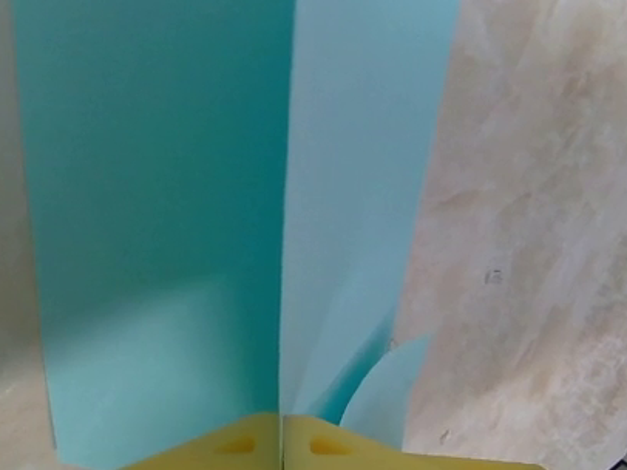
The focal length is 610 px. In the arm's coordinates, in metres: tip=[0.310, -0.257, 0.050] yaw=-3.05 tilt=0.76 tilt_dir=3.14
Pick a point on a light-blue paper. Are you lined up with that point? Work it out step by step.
Light-blue paper: pixel (235, 23)
Where the gripper would land, going straight down: (163, 338)
Gap right in the picture ≈ 0.020 m
Gap up in the picture ≈ 0.054 m
Picture right, in the arm's axes = (cos(yaw), sin(yaw)) = (cos(-3.05), sin(-3.05)) = (-0.996, -0.091)
Picture up, in the arm's axes = (-sin(yaw), cos(yaw)) = (0.091, -0.996)
Move = gap right × picture right + gap up × picture up = 0.020 × (-0.996, -0.091) + 0.054 × (0.091, -0.996) = (-0.015, -0.056) m
New position = tip + move = (0.310, -0.257) + (-0.015, -0.056) = (0.295, -0.313) m
Distance to move = √((-0.015)² + (-0.056)²) = 0.058 m
Lined up (within 0.02 m)? 0.058 ≥ 0.02, so no
